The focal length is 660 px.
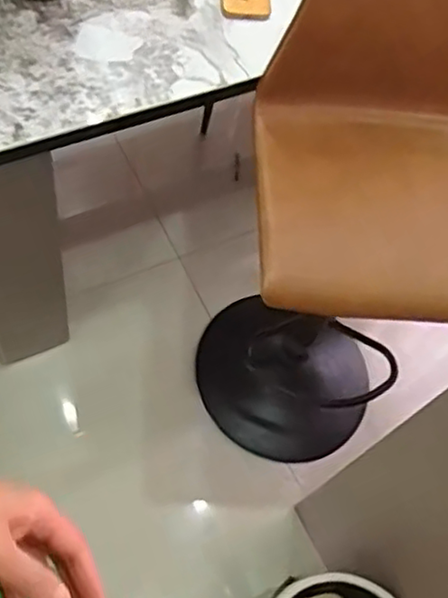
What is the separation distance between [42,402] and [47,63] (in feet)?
2.761

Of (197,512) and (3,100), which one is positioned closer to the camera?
(3,100)

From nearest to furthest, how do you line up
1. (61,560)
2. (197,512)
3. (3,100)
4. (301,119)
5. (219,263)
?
(61,560) → (3,100) → (301,119) → (197,512) → (219,263)

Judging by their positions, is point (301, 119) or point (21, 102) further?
point (301, 119)

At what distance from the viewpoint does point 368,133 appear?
1.023 m

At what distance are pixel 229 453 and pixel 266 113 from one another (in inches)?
32.76

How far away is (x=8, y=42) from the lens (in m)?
0.937

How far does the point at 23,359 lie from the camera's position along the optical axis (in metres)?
1.523

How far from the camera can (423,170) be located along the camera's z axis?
100.4 centimetres

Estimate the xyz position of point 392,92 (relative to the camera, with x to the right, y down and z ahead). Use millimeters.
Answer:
(262, -325, 1027)

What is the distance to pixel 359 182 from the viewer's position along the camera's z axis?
98.4 cm

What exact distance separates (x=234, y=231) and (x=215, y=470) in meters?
0.598

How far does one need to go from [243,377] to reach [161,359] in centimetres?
19.7

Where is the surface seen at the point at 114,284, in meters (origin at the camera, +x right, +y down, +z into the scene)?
(-0.276, -0.041, 1.636)

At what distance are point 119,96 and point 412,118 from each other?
0.462 m

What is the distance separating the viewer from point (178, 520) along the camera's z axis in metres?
1.497

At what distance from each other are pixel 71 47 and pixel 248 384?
87.1cm

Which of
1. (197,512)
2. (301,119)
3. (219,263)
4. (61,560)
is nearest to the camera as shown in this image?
(61,560)

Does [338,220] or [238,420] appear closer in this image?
[338,220]

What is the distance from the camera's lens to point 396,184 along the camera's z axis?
990mm

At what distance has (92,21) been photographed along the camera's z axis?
98.7 cm

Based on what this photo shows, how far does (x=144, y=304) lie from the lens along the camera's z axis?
63.64 inches

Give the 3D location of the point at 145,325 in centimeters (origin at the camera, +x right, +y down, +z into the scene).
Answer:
(-19.1, 5.9, 160.2)
